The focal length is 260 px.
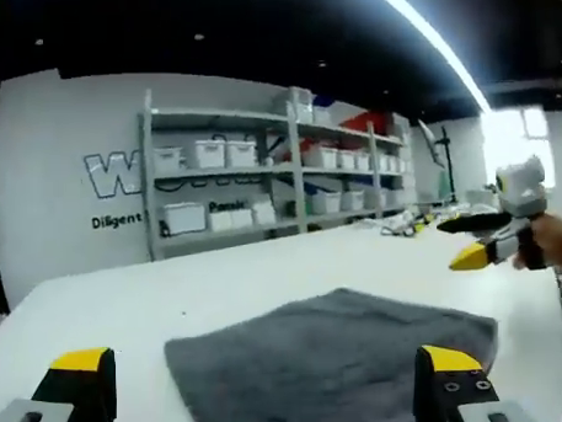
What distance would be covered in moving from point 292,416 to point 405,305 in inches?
11.29

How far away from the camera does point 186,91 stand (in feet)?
8.850

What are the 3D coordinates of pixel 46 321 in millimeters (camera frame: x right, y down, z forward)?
(-510, 226, 355)

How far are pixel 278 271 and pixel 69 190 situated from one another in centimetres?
238.2

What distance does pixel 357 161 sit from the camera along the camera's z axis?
346.6cm

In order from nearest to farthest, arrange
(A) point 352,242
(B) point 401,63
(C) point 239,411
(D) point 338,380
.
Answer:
(C) point 239,411
(D) point 338,380
(A) point 352,242
(B) point 401,63

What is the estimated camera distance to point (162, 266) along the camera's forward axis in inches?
33.89

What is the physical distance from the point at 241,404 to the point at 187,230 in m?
2.308

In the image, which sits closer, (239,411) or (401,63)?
(239,411)

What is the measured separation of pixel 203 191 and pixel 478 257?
282.4cm

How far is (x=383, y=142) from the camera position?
13.868ft

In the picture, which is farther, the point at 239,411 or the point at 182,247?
the point at 182,247

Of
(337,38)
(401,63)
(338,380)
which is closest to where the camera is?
(338,380)

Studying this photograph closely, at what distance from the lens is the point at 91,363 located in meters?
0.068

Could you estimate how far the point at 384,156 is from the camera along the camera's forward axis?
3.891m

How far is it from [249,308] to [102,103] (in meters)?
2.793

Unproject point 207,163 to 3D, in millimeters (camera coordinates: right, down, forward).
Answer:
(-636, -427, 2197)

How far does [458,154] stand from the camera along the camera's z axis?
4457 mm

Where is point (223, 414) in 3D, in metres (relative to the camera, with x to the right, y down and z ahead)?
(-0.052, 0.188, 0.186)

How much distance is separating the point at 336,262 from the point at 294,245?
13.69 inches

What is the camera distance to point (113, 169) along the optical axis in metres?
2.222

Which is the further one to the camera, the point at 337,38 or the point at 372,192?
the point at 372,192

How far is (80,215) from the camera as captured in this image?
1.981m
